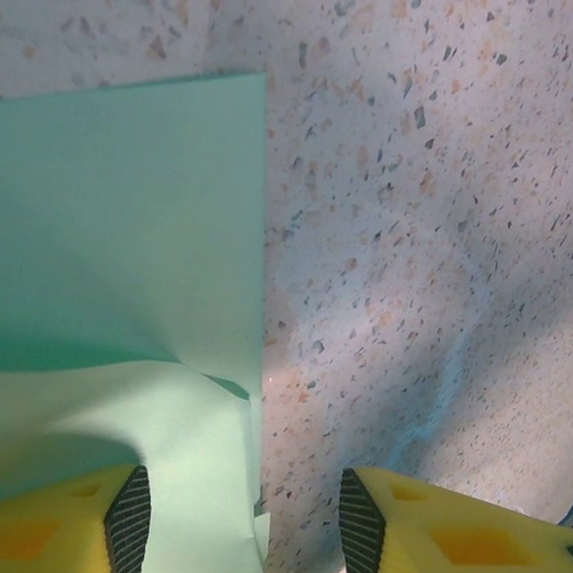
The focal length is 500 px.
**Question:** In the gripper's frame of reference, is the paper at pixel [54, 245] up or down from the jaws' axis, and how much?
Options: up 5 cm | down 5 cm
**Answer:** up 5 cm

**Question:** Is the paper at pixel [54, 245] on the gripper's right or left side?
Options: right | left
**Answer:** left

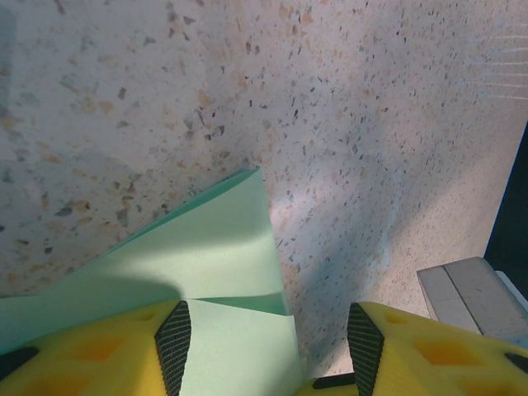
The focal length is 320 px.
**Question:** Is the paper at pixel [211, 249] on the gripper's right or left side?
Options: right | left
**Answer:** left

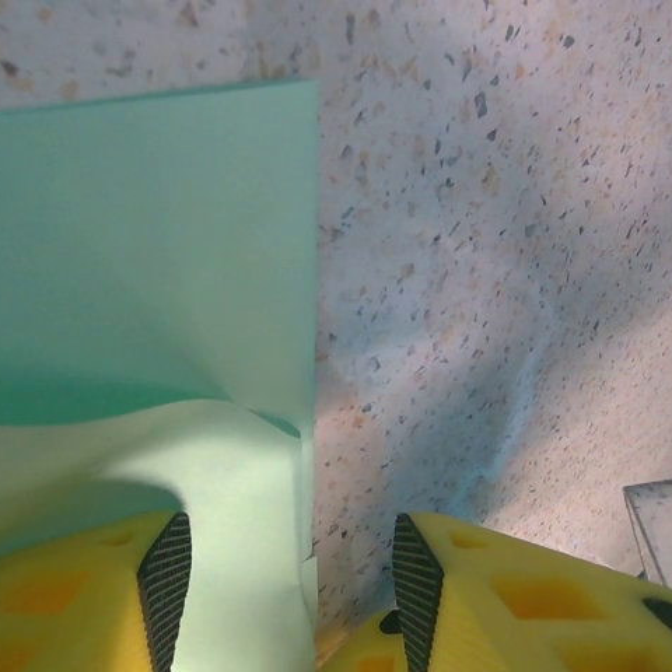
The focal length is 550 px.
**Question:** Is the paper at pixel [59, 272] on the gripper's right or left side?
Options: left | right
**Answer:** left

